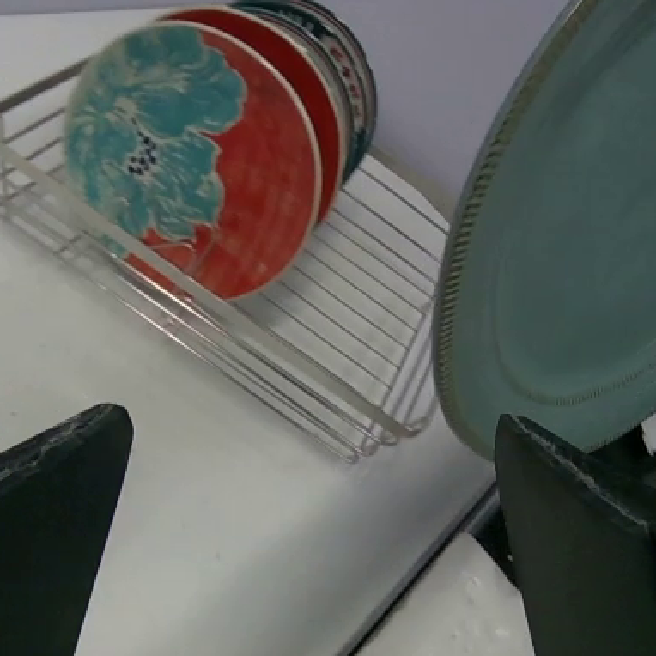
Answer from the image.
quick one: does the plain teal plate @ (649, 193) move right or left to get to the red plate @ (244, 26)?
=> left
Given that the plain teal plate @ (649, 193) won't move, must the red-rimmed plate @ (191, 146) go left or right to reach it?
=> right
Tell me whether the plain teal plate @ (649, 193) needs to go down or up in the image to reach the red plate @ (244, 26).
=> up
with the red plate @ (244, 26) as reference, is the red-rimmed plate @ (191, 146) up or down in the image
=> down
With the red plate @ (244, 26) as the destination, does the plain teal plate @ (649, 193) travel closer to the camera or farther from the camera?
=> farther
Is the plain teal plate @ (649, 193) positioned nearer to the camera than the red-rimmed plate @ (191, 146), or farther away from it? Answer with closer or farther.
=> closer
